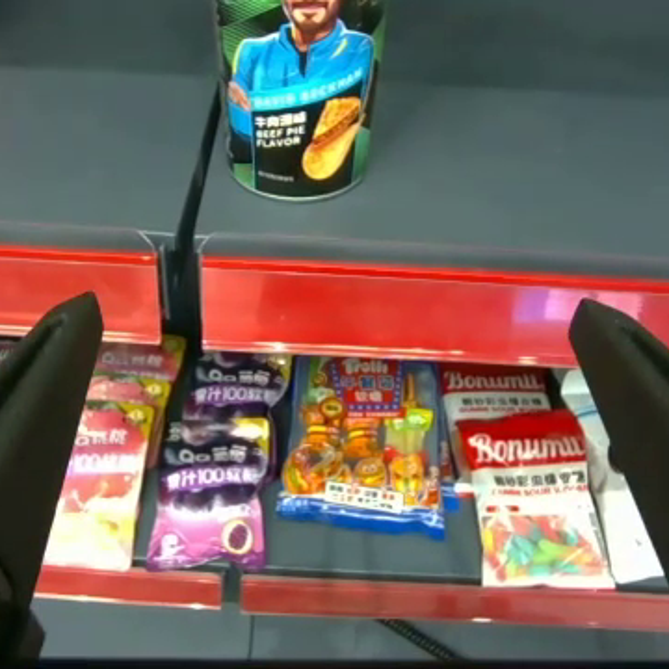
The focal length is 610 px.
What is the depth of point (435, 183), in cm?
27.3
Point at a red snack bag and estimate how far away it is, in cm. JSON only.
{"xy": [524, 448], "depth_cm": 60.3}
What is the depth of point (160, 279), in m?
0.25
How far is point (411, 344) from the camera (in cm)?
25.3
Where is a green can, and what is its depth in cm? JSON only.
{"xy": [301, 45], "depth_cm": 21.3}
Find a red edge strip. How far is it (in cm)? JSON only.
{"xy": [277, 595], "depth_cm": 57.0}
